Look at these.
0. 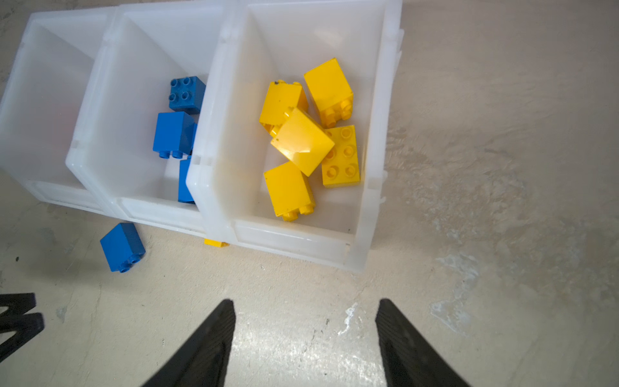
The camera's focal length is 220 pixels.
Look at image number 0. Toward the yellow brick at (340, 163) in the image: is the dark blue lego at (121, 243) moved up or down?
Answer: up
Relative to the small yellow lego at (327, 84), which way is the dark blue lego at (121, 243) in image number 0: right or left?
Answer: left
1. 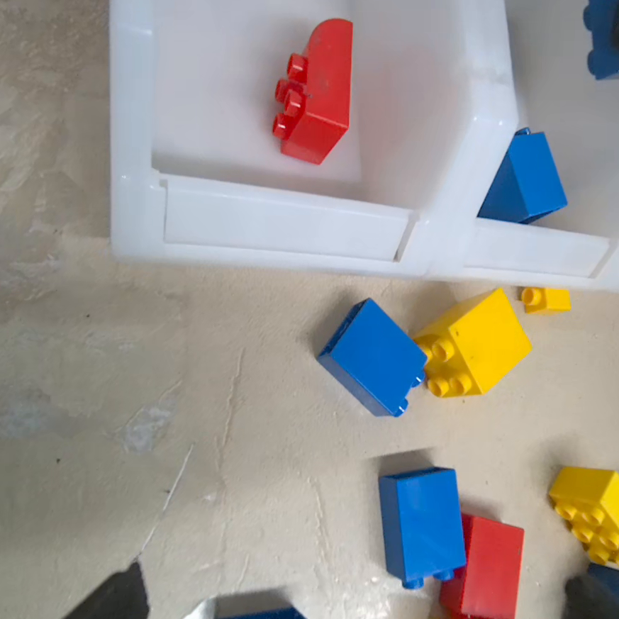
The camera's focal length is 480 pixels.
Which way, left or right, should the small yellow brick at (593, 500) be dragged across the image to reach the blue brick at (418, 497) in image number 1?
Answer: left
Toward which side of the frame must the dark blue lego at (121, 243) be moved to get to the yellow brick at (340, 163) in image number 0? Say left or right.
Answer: right
